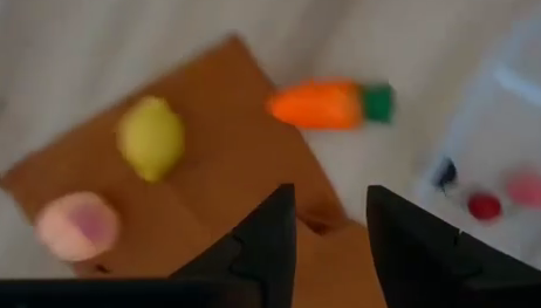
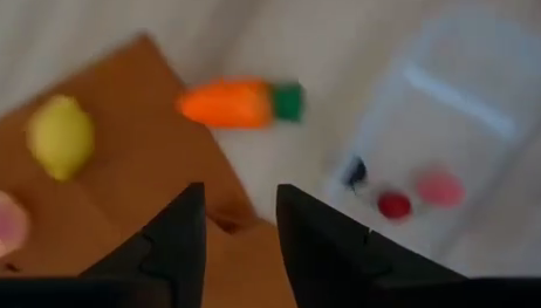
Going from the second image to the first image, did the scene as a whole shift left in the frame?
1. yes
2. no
2. no
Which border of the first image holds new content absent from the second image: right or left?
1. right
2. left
2. left
